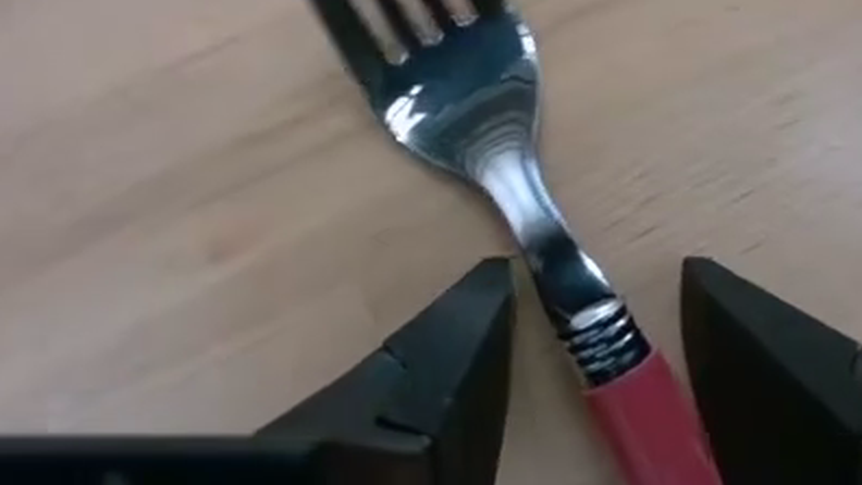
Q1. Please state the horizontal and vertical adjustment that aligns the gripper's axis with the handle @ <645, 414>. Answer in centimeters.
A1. Translate 0.5 centimetres right and 1.2 centimetres down.

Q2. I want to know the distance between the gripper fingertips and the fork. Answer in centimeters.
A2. My estimate: 3.8 centimetres.

